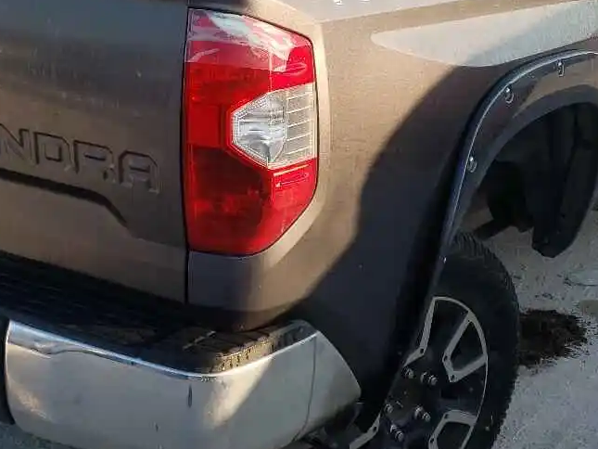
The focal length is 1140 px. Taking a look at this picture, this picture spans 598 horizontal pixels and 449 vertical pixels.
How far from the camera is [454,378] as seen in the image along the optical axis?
10.0ft

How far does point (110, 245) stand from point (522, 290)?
2.75 metres

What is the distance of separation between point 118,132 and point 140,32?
8.0 inches

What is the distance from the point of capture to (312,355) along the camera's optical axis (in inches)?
94.6

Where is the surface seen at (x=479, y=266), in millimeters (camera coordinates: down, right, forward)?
(108, 472, 3018)

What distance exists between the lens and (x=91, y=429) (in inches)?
90.1

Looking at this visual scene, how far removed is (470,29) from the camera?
2755 millimetres

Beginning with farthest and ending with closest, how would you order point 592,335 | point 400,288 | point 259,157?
1. point 592,335
2. point 400,288
3. point 259,157

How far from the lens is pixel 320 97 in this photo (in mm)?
2266

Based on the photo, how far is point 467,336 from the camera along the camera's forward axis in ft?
10.1

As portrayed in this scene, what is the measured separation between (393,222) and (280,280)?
36cm

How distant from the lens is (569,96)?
3200 millimetres

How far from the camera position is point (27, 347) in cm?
230

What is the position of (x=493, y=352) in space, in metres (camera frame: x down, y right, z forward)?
(0.34, 0.53, 3.16)

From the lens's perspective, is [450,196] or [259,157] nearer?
[259,157]

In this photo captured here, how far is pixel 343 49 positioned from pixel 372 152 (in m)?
0.25

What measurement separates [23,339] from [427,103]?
1026 millimetres

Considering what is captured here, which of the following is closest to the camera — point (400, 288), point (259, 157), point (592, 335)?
point (259, 157)

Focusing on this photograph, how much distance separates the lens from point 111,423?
226cm

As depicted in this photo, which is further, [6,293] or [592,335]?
[592,335]

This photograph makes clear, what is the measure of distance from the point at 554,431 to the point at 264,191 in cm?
184

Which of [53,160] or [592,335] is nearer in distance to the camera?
[53,160]

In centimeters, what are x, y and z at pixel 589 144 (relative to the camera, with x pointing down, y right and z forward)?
(-25, 88, 349)
